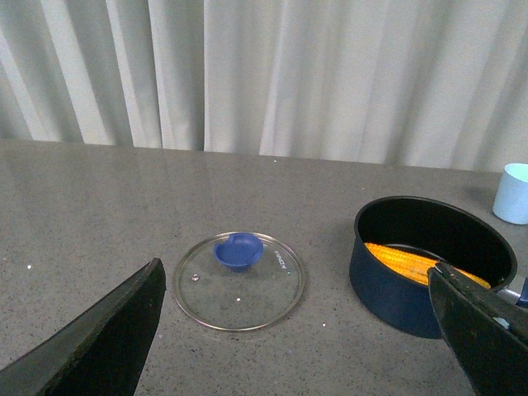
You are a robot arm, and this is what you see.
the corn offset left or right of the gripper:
Right: 0.172 metres.
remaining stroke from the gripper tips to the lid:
0.239 metres.
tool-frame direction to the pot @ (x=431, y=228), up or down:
Down.
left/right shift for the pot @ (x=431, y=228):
Right: 0.222 metres.
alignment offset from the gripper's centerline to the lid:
Left: 0.039 metres and down: 0.229 metres.
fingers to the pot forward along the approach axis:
0.292 metres.
